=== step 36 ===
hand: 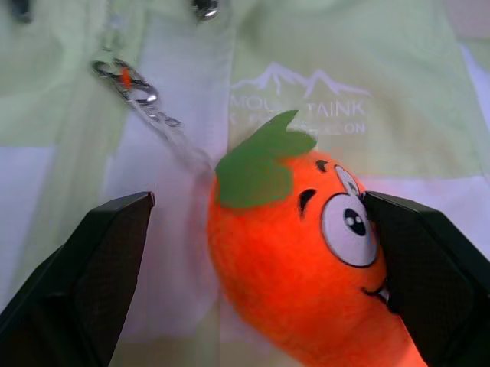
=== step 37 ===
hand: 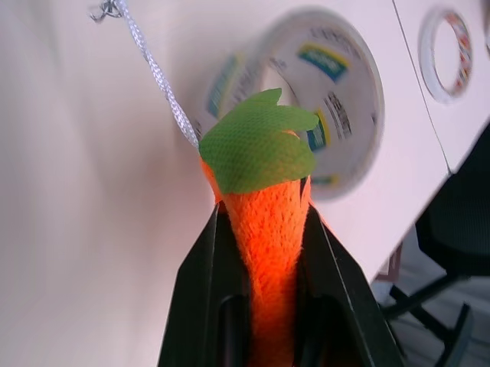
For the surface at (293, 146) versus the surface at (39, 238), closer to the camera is the surface at (293, 146).
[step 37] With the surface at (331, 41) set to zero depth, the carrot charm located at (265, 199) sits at -8.4 cm.
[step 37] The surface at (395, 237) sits 28.2 cm from the camera.
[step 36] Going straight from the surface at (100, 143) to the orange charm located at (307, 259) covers 8.7 cm.
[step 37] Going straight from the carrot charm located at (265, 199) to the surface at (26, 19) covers 13.7 cm.
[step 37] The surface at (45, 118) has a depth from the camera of 13.2 cm.
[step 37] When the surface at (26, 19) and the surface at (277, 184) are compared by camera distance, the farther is the surface at (26, 19).
